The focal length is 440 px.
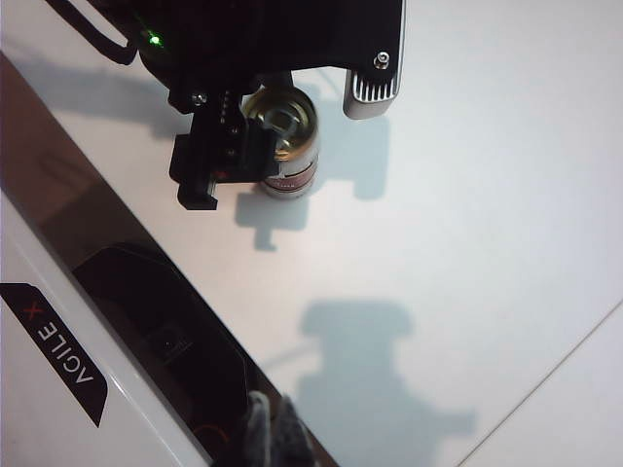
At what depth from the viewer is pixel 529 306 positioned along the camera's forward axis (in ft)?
1.320

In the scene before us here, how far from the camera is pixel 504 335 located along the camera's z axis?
39.7cm

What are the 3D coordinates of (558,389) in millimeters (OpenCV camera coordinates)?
(213, 139, 392)

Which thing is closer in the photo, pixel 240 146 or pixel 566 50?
pixel 240 146

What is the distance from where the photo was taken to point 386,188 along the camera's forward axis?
41.2cm

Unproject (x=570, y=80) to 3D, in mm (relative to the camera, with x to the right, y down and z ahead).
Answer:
(251, -150, 440)

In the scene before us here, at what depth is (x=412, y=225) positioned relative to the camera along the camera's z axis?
408mm

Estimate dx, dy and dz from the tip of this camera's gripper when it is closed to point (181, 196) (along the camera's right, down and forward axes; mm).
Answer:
(-57, -55, 120)

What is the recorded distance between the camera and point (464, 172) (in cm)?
41.8

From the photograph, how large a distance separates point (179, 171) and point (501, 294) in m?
0.305

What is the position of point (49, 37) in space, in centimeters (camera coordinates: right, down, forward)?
(-25.0, -18.2, 41.4)

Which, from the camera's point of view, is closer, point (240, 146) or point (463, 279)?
point (240, 146)

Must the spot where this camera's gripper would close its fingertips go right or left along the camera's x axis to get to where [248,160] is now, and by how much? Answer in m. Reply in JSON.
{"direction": "left", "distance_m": 0.025}

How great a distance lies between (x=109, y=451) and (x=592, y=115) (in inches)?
20.98

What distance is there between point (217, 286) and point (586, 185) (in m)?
0.358

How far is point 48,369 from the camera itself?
370mm

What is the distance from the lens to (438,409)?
1.259 feet

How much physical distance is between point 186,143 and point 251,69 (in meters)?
0.058

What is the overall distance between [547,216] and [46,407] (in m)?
0.469

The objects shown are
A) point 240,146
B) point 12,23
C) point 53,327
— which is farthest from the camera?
point 12,23

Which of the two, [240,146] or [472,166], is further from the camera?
[472,166]

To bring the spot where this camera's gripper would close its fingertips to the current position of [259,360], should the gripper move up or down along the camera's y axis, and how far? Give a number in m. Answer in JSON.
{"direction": "down", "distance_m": 0.073}

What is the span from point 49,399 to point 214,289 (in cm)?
15.9

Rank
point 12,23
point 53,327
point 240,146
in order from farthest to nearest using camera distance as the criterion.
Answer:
point 12,23, point 53,327, point 240,146

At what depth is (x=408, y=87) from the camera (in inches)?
16.87

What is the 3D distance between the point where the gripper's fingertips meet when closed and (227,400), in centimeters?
91.1

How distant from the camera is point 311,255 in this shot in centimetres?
39.8
